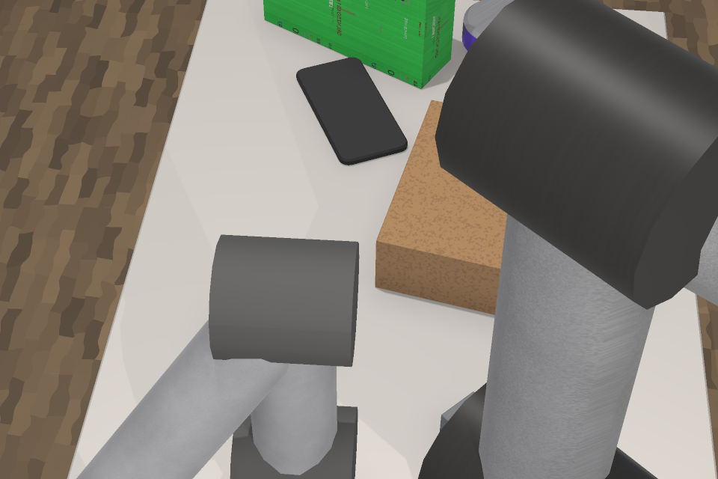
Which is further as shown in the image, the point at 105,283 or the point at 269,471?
the point at 105,283

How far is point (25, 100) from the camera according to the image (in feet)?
7.854

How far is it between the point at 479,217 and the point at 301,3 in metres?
0.388

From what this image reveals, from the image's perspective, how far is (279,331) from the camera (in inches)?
29.34

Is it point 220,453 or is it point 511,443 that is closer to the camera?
point 511,443

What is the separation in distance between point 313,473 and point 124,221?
137.6 cm

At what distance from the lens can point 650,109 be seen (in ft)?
1.731

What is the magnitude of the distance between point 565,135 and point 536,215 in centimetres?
4.4

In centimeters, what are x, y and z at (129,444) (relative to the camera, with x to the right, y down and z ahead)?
(-15.1, 13.4, 81.4)

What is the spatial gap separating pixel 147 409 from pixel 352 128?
565mm

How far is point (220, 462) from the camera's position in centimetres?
104.2

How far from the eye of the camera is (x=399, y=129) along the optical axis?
130.7 centimetres

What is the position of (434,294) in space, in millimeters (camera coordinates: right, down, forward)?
(70, 51, 1153)

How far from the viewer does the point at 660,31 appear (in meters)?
1.434

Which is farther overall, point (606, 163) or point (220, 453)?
point (220, 453)

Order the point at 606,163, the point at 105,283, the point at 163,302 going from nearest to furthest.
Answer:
the point at 606,163
the point at 163,302
the point at 105,283

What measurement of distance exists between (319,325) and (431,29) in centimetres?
64.3

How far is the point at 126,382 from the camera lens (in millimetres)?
1096

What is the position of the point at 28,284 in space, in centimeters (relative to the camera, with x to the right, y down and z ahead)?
(-55.6, 7.6, 208.2)

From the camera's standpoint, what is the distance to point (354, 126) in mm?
1311

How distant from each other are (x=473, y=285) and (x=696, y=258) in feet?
1.786

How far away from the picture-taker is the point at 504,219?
3.741 ft

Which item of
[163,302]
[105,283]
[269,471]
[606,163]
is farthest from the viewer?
[105,283]
